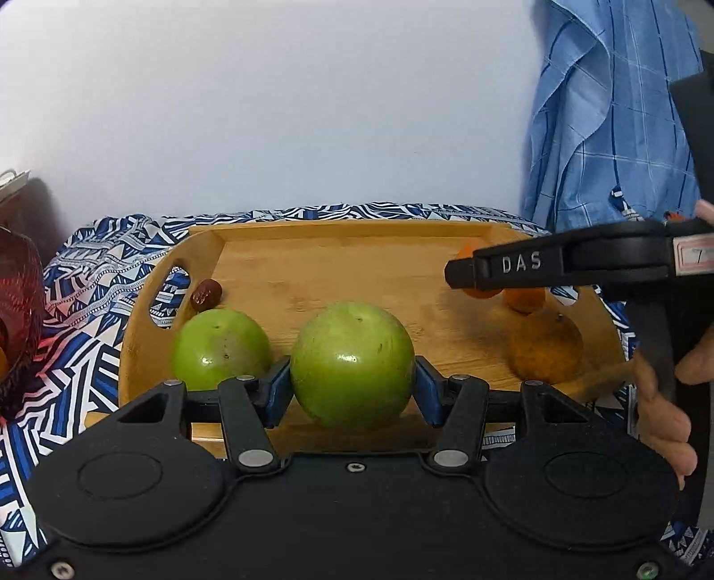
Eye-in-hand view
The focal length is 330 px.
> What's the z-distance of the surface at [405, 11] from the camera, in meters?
It's 0.390 meters away.
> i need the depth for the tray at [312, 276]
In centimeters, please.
Depth: 28.8 centimeters.
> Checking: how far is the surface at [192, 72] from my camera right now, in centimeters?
Looks like 37.5 centimeters.
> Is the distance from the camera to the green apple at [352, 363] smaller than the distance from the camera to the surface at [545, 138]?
Yes
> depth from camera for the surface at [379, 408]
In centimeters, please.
Close to 11.5 centimeters.
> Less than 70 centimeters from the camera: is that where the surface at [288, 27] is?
Yes
